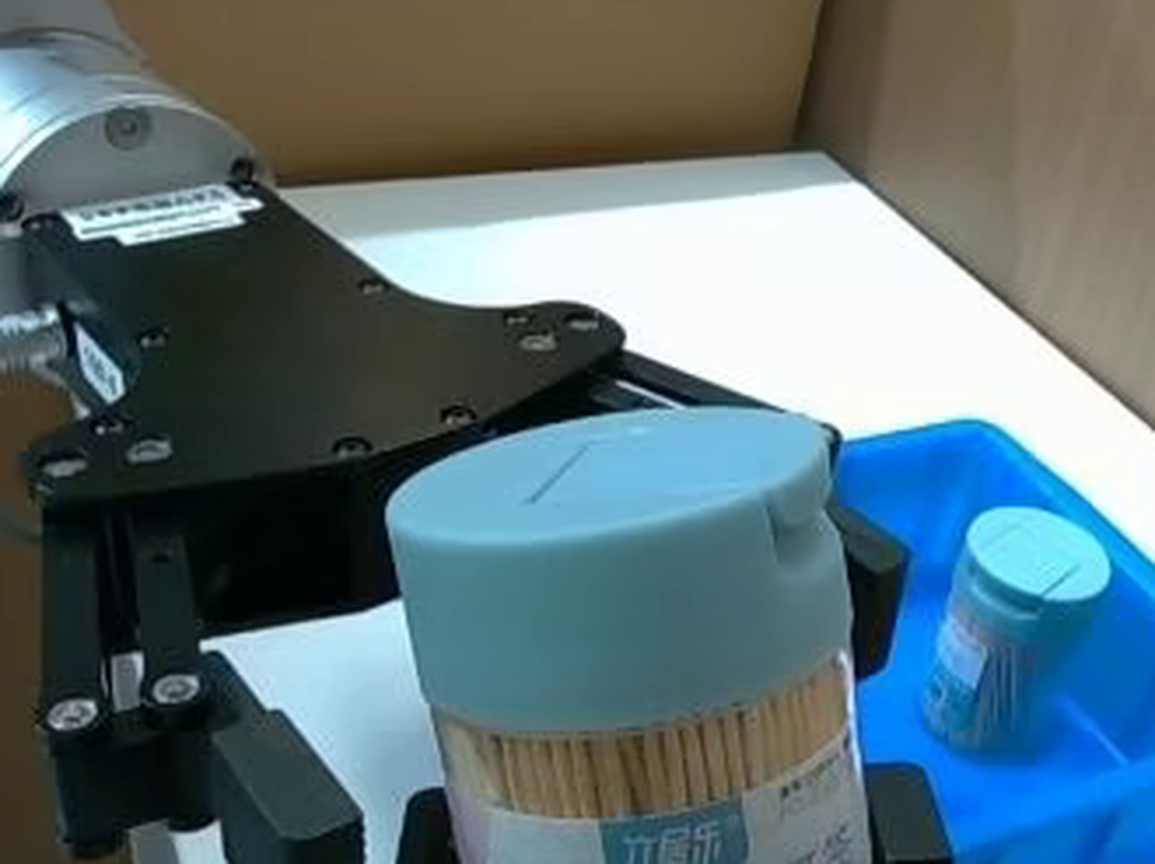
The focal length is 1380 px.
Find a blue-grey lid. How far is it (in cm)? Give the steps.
Location: (624, 568)
Edges: (406, 607), (837, 535)
Size in pixels = √((837 - 406)² + (607 - 535)²) = 437 px
Real size ≈ 4.3 cm
Distance from the camera = focal length × real size / size in pixels = 1380 × 4.3 / 437 = 13.6 cm
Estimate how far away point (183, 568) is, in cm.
16.0
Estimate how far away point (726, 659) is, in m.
0.13
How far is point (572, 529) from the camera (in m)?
0.13
